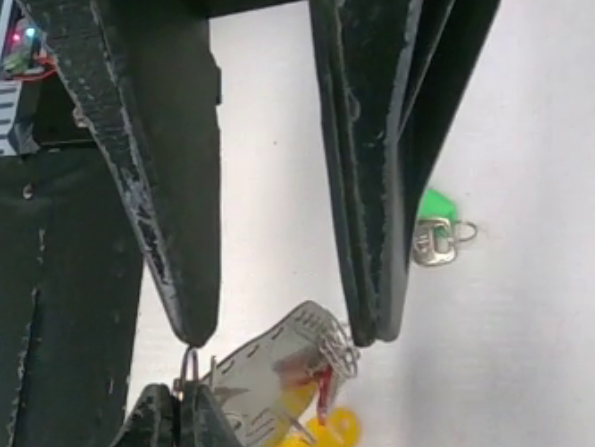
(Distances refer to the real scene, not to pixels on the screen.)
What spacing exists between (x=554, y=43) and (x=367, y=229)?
32.7 centimetres

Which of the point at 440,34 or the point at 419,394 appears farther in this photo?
the point at 419,394

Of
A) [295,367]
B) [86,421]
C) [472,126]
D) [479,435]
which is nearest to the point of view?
[295,367]

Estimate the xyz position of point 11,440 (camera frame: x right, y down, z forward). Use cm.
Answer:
(-14.8, 11.2, 37.6)

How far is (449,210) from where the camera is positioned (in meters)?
0.391

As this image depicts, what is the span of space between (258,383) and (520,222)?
22.3cm

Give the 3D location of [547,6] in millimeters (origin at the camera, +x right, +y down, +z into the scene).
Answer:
(127, -111, 438)

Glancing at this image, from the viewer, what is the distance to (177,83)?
0.511ft

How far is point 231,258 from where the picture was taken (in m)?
0.403

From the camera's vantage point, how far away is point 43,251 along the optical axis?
1.387 ft

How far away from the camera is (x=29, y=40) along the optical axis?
498 mm

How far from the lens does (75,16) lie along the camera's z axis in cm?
12.8

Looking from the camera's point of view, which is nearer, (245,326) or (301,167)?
(245,326)

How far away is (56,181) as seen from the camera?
0.442 meters

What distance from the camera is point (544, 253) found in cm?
37.9

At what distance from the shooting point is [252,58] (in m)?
0.456

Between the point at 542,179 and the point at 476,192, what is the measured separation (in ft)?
0.100

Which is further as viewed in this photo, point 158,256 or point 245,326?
point 245,326

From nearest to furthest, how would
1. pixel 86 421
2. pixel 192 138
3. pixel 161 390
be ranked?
pixel 161 390
pixel 192 138
pixel 86 421

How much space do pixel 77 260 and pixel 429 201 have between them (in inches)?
7.43

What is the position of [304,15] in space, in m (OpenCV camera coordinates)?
(0.002, -0.119, 0.465)

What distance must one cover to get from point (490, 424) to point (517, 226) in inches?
3.81

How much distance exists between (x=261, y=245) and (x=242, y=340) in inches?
2.05
